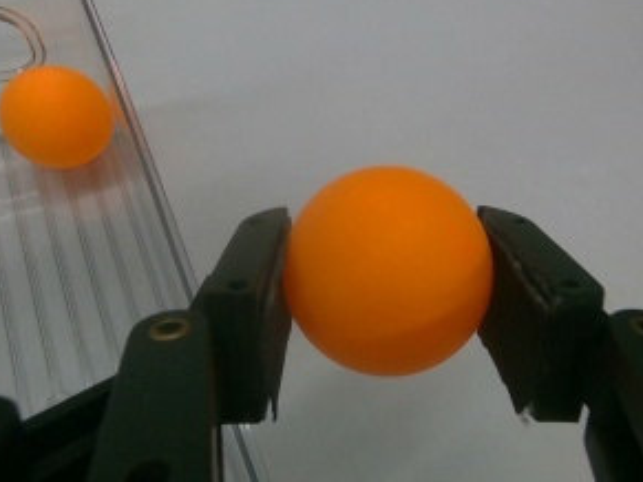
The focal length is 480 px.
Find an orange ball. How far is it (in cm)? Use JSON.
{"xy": [389, 253], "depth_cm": 7.5}
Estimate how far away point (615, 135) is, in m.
0.283
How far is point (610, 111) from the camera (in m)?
0.293
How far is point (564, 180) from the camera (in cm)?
25.8
